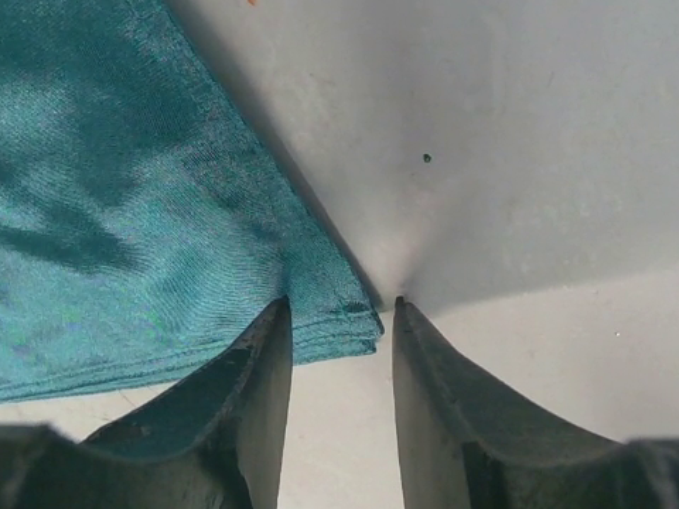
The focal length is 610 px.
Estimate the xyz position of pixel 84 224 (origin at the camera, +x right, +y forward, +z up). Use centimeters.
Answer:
(-6.5, 15.5, 0.8)

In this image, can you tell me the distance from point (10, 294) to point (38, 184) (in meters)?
0.06

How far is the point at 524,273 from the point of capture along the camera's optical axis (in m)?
0.13

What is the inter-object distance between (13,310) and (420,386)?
150mm

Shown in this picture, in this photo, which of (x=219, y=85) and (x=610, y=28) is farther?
(x=219, y=85)

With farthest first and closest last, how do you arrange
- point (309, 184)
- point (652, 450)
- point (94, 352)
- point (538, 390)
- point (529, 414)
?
point (94, 352) > point (538, 390) > point (309, 184) > point (529, 414) > point (652, 450)

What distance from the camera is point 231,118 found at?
0.12m

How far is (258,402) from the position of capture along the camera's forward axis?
9.2 cm

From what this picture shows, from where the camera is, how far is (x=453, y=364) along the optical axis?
10.3cm

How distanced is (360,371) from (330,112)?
0.268 feet

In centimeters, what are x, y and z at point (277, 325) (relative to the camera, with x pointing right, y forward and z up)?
(-1.3, 12.7, -1.5)

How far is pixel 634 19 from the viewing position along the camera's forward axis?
91mm

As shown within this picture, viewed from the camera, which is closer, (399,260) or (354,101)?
(354,101)

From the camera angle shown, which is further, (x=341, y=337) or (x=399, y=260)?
(x=341, y=337)

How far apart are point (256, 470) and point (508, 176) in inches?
2.71

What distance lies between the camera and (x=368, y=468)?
20.9cm

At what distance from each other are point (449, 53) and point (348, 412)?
0.12m

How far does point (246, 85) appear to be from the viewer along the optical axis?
117 mm

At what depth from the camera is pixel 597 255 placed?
0.12 metres

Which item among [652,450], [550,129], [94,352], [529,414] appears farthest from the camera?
[94,352]

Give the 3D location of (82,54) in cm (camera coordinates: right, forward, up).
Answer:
(-5.1, 12.0, 4.0)

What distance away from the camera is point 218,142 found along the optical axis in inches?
4.94
